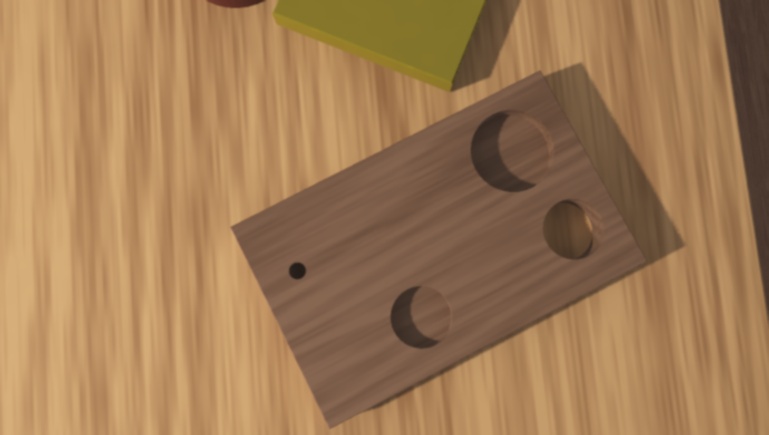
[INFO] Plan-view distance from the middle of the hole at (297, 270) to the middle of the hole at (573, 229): 13.2cm
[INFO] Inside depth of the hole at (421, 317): 0.6cm
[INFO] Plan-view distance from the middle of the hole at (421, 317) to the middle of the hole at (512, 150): 9.1cm
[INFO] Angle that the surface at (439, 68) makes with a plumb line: 90 deg
